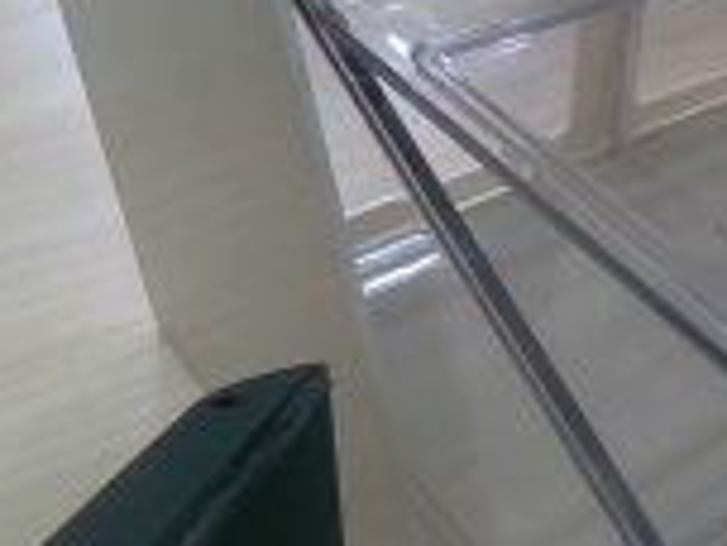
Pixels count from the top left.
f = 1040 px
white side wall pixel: (198, 122)
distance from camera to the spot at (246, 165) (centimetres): 15
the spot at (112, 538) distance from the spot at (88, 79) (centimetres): 16
